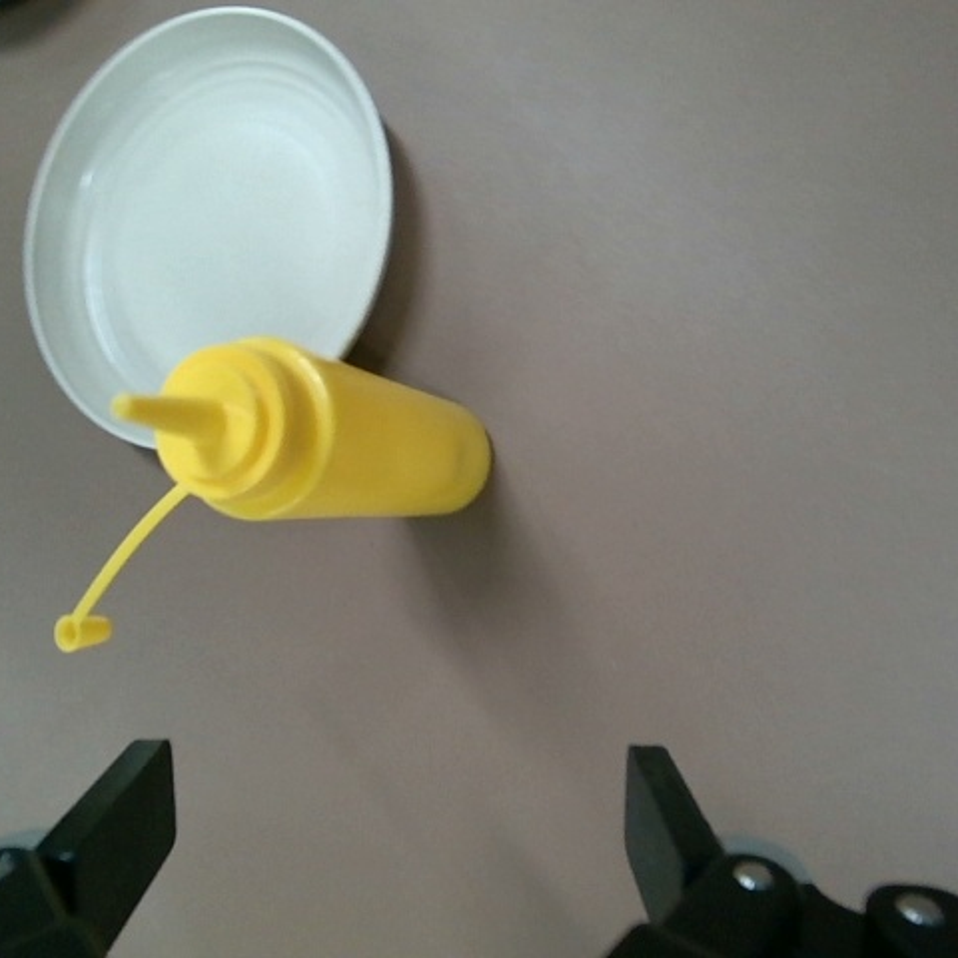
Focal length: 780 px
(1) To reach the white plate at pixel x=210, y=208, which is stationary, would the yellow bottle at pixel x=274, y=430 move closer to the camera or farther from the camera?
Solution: farther
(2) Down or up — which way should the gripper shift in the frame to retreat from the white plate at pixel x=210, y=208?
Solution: down
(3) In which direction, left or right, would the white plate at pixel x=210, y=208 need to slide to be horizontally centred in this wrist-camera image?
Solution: right
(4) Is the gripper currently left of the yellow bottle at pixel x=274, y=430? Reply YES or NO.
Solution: NO
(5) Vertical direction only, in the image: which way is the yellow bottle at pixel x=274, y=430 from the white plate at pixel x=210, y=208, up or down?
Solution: down
